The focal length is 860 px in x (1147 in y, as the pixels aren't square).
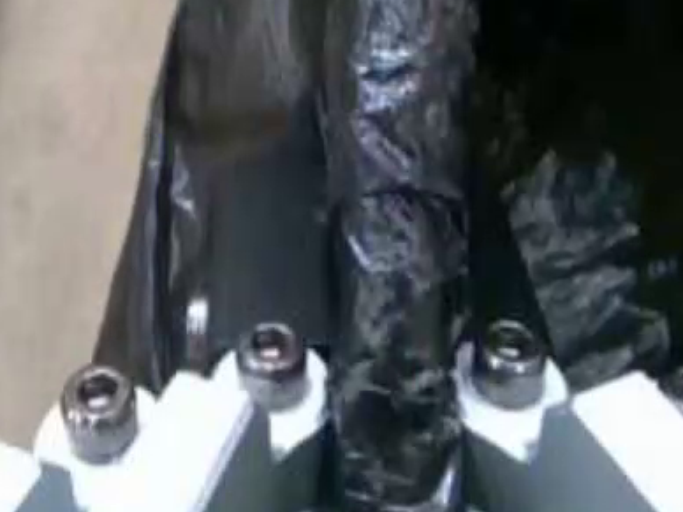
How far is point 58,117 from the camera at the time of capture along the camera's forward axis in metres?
0.53

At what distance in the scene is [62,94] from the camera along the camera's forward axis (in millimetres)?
536

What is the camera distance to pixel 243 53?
0.13 m

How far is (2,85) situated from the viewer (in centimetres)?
54.2

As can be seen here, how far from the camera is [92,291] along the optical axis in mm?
500

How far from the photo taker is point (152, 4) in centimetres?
54.7
